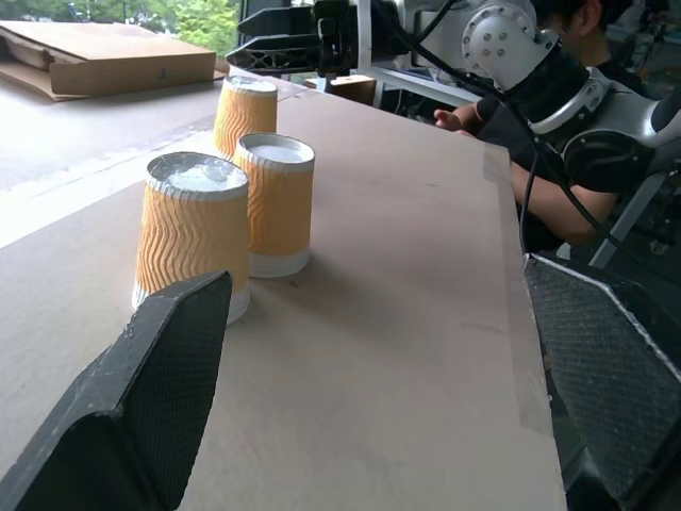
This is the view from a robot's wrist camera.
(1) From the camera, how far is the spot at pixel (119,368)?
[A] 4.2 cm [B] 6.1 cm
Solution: [B]
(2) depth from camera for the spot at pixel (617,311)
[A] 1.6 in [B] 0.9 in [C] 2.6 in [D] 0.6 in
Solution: [C]
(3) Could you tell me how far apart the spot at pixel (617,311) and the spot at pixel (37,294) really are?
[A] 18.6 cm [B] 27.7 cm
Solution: [B]
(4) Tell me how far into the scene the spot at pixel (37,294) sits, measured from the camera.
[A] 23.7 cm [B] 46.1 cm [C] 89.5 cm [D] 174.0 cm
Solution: [A]
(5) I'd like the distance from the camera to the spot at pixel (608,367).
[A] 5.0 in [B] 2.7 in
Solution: [B]
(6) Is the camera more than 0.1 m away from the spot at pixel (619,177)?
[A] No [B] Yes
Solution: [B]
